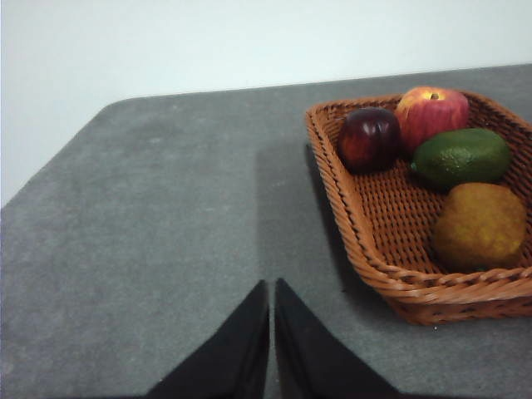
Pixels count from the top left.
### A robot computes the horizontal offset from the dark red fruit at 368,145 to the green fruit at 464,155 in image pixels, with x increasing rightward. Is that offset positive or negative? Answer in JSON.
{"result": "positive"}

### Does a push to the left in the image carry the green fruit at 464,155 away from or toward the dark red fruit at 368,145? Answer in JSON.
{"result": "toward"}

